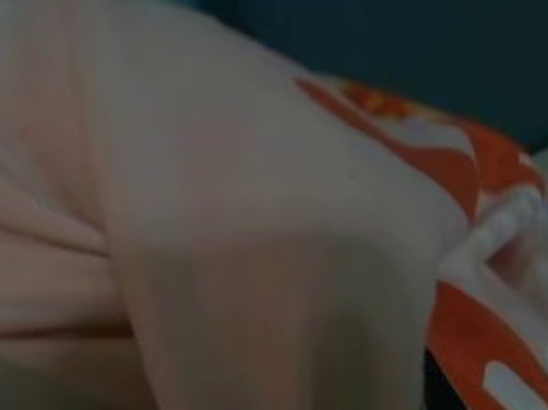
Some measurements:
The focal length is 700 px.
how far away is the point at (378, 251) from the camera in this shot Around 3.0 in.
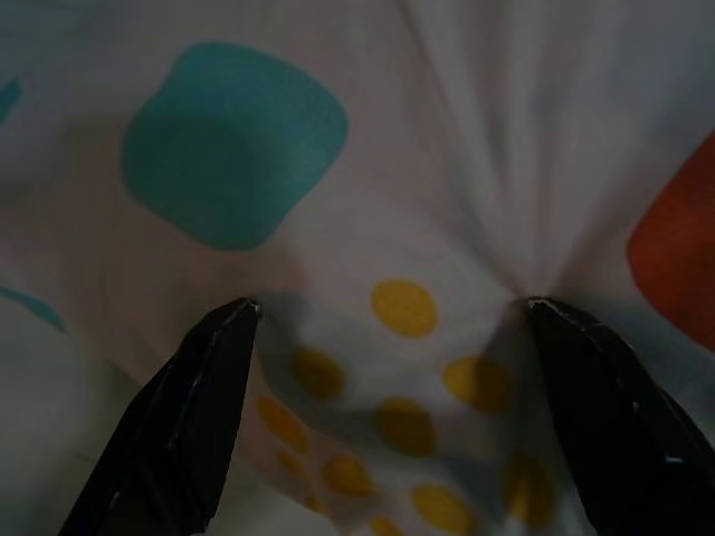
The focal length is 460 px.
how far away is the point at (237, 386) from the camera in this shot Around 3.8 in.
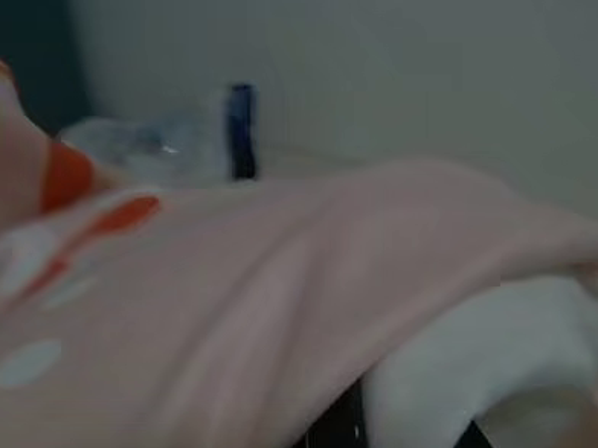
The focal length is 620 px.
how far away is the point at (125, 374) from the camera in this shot Around 3.4 in.
